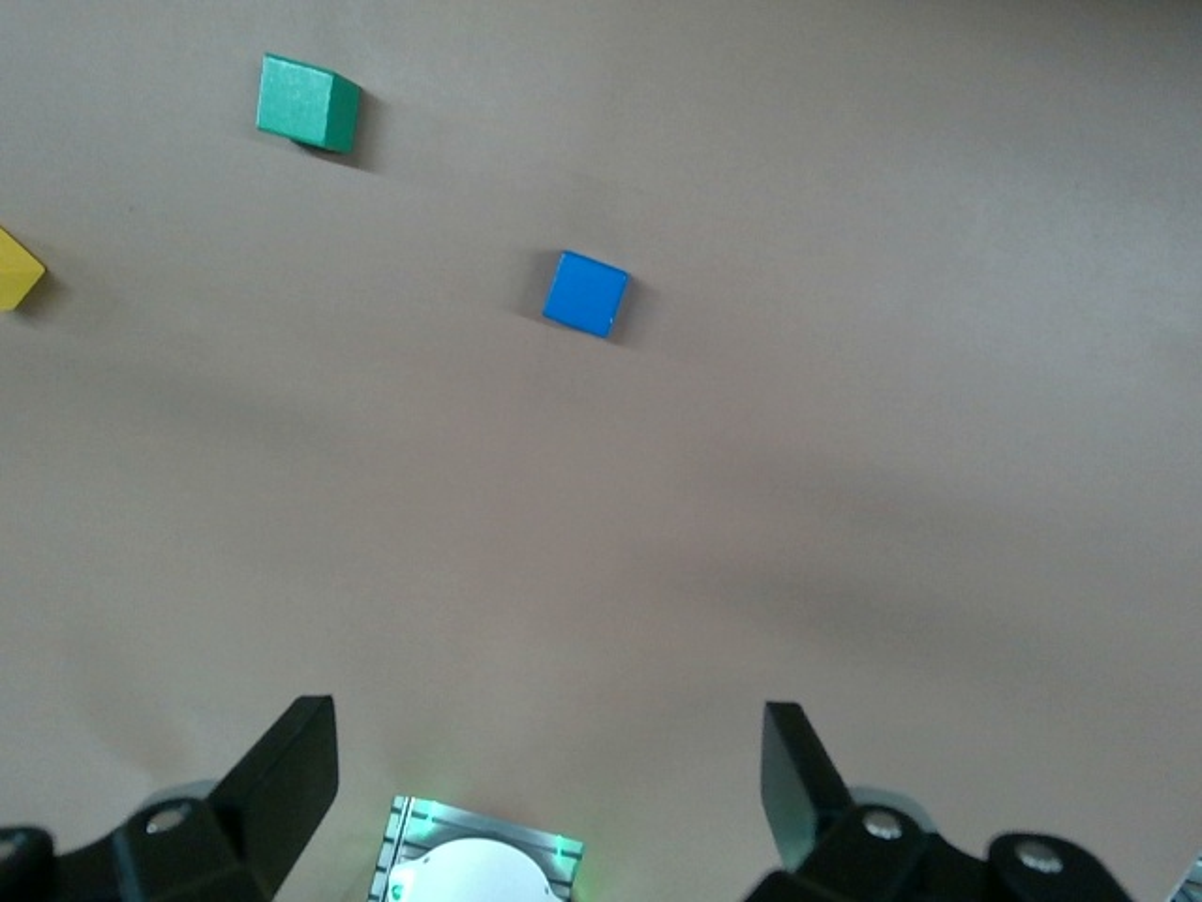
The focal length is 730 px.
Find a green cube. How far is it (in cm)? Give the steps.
Position in the image: (307, 102)
Opposite edges: (297, 142), (317, 67)
Span in the image = √((317 − 297)² + (142 − 67)²) = 78 px
True span ≈ 5.0 cm
Depth = focal length × true span ÷ span in the image = 730 × 5.0 ÷ 78 = 46.8 cm
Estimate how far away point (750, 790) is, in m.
0.705
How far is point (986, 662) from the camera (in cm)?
65.8
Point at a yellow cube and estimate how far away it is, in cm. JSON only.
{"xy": [23, 271], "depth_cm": 55.6}
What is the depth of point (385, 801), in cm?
72.3
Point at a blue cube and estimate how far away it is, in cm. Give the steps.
Position in the image: (586, 286)
Opposite edges: (552, 282), (618, 304)
Span in the image = √((618 − 552)² + (304 − 282)²) = 70 px
True span ≈ 5.0 cm
Depth = focal length × true span ÷ span in the image = 730 × 5.0 ÷ 70 = 52.1 cm
